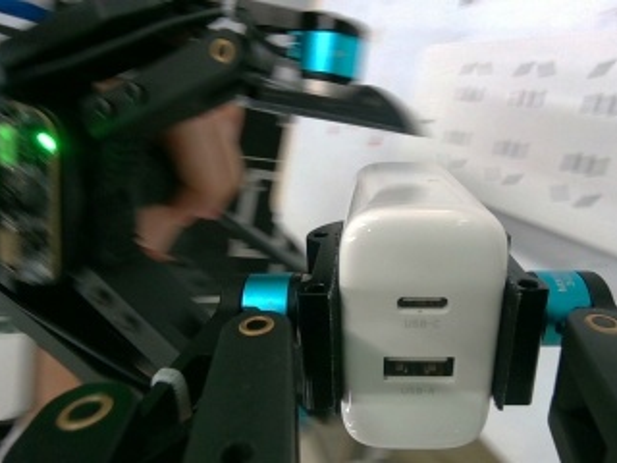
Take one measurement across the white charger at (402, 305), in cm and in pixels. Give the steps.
True size: about 3.0 cm
Edges: (342, 305), (500, 305)
Apparent size = 500 - 342 = 158 px
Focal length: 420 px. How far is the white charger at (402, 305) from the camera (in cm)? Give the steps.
Depth = focal length * true size / apparent size = 420 * 3.0 / 158 = 8.0 cm
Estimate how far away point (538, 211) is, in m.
0.19
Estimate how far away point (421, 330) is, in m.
0.08
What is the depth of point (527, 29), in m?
0.24
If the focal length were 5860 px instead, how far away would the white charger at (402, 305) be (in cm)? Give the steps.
Depth = focal length * true size / apparent size = 5860 * 3.0 / 158 = 111.3 cm
